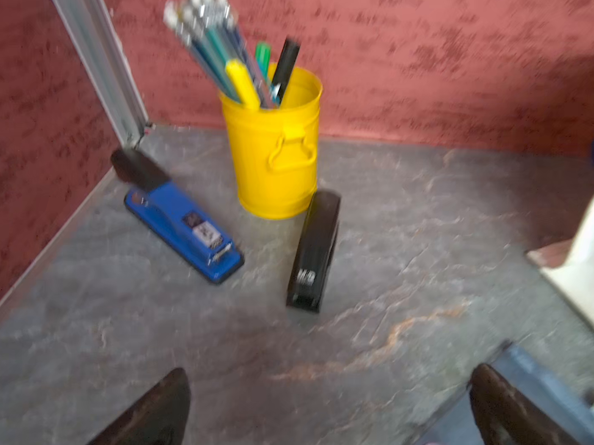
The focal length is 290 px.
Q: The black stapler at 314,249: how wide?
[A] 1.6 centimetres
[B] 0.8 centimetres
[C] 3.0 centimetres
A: [C] 3.0 centimetres
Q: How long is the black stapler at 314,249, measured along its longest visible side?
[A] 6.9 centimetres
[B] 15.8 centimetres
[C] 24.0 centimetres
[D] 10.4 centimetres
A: [D] 10.4 centimetres
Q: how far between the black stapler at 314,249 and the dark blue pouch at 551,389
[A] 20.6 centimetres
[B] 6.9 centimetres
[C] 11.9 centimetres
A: [A] 20.6 centimetres
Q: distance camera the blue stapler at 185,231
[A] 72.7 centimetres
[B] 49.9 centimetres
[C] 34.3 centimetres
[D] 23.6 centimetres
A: [D] 23.6 centimetres
